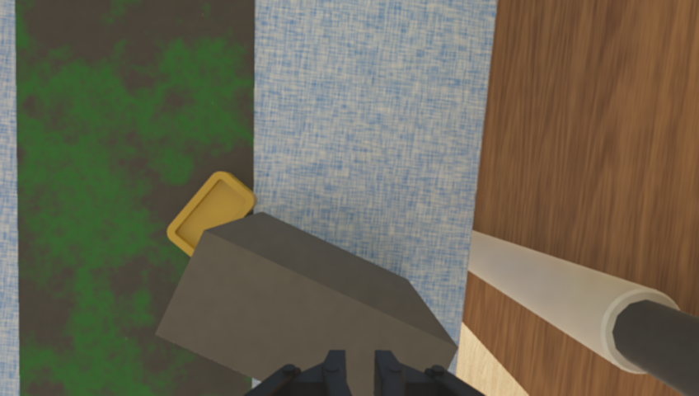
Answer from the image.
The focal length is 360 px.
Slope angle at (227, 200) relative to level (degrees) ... 0°
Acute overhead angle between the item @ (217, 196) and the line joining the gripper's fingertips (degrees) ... 51°
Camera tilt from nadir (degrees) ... 2°
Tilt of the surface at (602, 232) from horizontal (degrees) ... 90°
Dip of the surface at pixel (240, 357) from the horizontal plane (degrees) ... 0°
